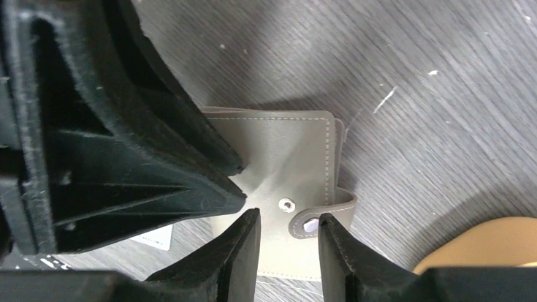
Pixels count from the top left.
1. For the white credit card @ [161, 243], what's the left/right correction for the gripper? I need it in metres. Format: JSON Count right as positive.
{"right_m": -0.093}
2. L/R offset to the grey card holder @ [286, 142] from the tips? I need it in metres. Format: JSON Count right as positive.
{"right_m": -0.001}
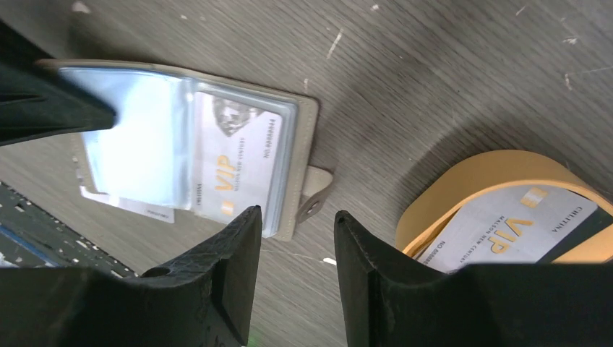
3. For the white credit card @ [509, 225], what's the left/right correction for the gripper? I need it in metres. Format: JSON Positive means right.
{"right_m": 0.116}
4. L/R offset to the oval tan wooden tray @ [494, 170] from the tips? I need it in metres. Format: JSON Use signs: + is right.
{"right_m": 0.089}
